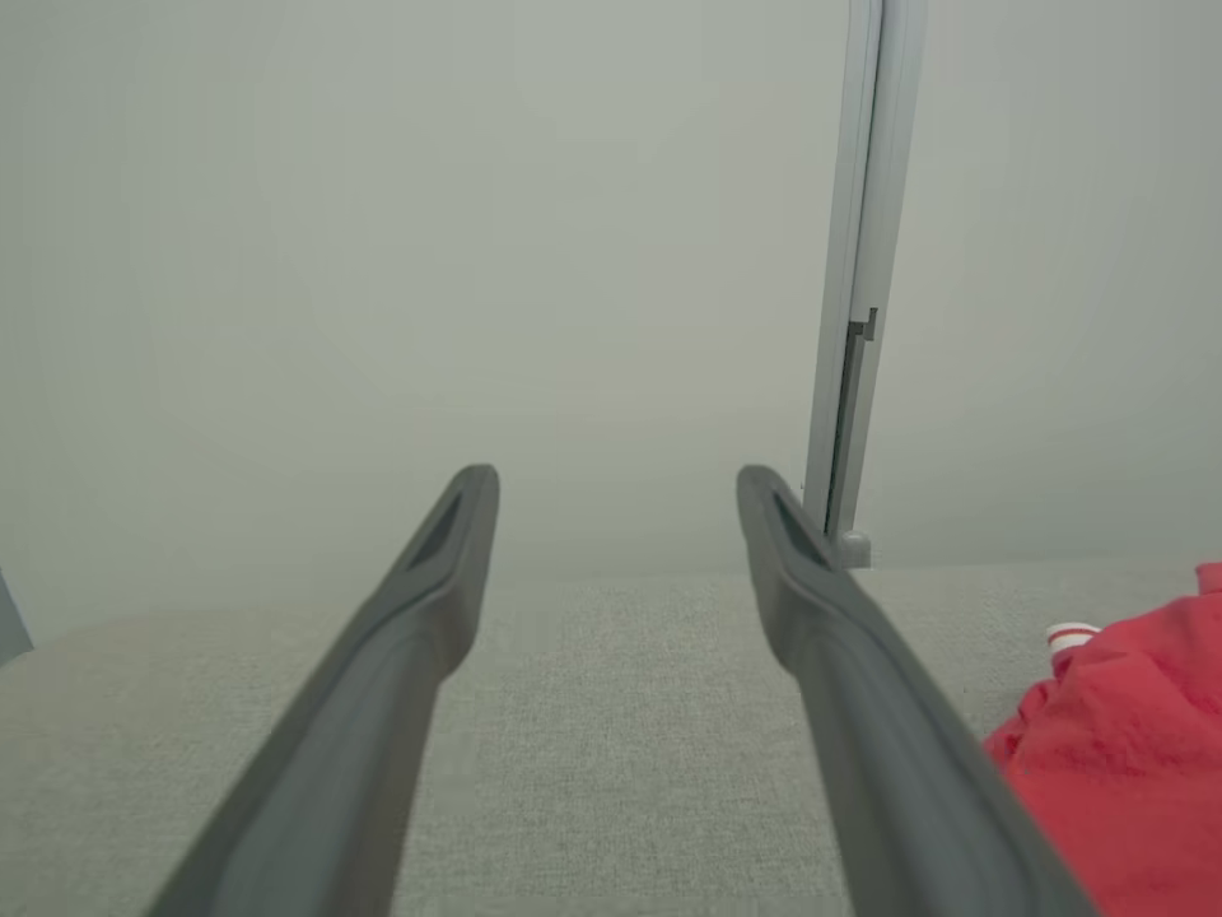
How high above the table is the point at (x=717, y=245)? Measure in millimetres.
213mm
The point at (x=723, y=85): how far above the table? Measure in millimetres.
351mm
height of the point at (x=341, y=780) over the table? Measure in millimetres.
172mm
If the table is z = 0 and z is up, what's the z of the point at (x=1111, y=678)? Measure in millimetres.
66mm
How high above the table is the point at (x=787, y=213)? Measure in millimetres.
239mm
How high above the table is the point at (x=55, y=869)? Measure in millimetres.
0mm
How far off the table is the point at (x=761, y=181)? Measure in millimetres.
269mm
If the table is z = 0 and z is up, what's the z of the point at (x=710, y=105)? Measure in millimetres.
336mm
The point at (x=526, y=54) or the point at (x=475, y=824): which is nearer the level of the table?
the point at (x=475, y=824)
